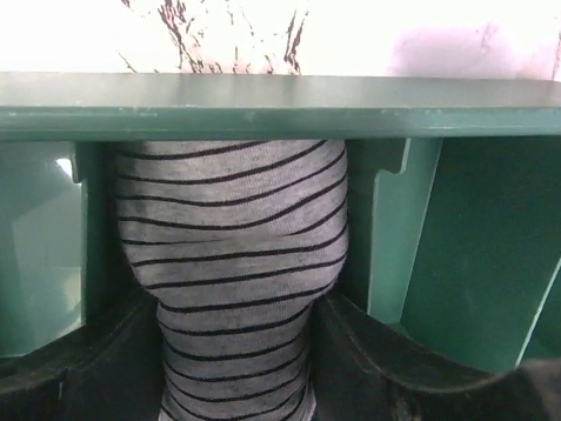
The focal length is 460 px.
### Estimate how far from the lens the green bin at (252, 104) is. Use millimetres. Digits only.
81

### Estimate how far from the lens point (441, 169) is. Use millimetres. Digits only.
181

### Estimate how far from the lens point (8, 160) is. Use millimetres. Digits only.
144

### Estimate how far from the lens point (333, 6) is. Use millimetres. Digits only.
149

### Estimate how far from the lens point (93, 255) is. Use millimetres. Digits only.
107

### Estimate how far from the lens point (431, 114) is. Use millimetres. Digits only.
82

